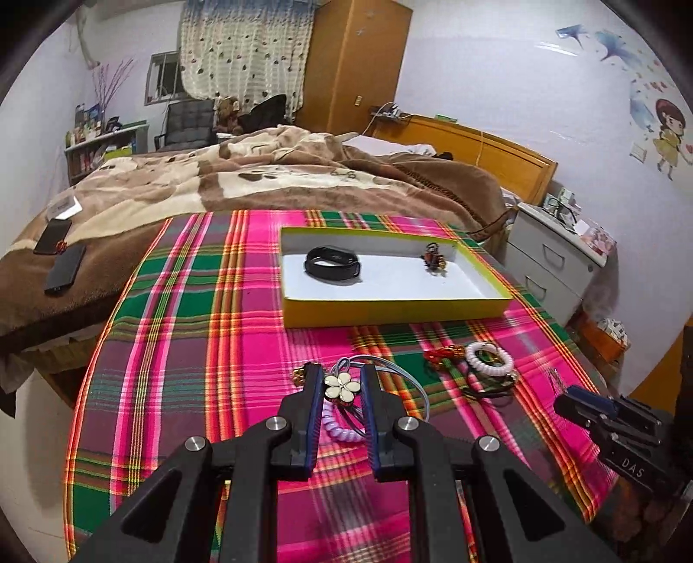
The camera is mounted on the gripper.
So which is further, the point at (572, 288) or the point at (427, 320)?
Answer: the point at (572, 288)
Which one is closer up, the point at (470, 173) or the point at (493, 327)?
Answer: the point at (493, 327)
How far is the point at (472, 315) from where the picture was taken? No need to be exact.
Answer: ~0.29 m
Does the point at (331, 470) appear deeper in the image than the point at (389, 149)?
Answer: no
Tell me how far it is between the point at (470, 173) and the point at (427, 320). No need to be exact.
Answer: ~0.90 m
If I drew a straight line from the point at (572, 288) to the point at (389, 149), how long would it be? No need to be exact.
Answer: ~1.29 m
